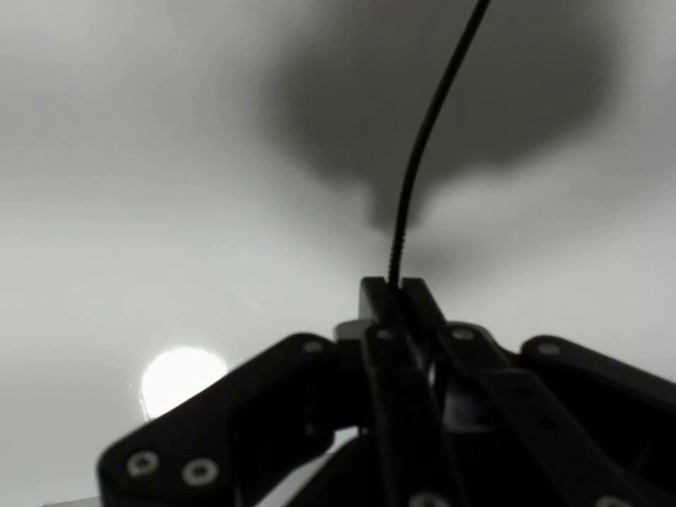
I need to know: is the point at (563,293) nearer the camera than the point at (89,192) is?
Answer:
no
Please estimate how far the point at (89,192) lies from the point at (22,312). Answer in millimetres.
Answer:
61 millimetres
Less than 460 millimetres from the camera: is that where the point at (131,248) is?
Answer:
yes
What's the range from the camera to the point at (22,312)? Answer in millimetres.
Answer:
213 millimetres
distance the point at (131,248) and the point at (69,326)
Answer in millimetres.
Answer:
45 millimetres
